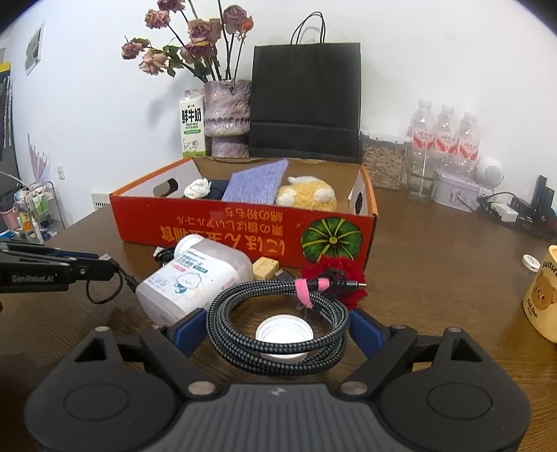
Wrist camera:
Could you estimate how much farther pixel (174, 180) is from the camera than pixel (271, 427) (centimetres)? No need to be exact.
~37cm.
Distance, pixel (64, 279) to pixel (176, 124) (centimetres)? No need to be exact.
~78cm.
Looking at this photo, would you say pixel (277, 212) is nearer to the camera than pixel (154, 243)?
Yes.
Distance of pixel (176, 124) from the lens (centimetres)? No need to be exact.
~75cm.
Please determine how far apart pixel (154, 243) and pixel (174, 180) are. Answer in centimetres. No need to be exact.
~16cm.
What is the true 3D distance from pixel (271, 427) to pixel (485, 157) (centimetres)? No need to be exact.
~72cm.
Depth reading at pixel (485, 157) (centimetres)? No need to be exact.
~46cm.
Camera distance of pixel (64, 279) (centimetres)? No need to be exact.
~14cm.
